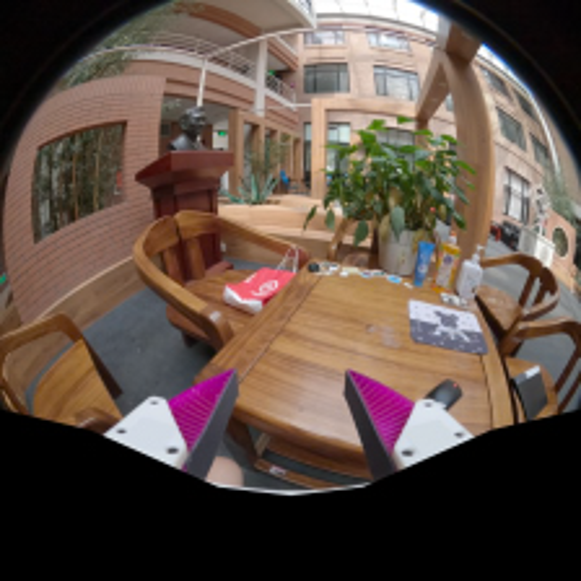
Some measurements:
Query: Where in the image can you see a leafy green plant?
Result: (390, 177)
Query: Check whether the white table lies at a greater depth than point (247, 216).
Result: The camera can't see the white table from here.
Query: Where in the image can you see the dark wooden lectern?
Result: (182, 188)
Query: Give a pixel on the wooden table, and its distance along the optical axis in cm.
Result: (325, 333), 52 centimeters
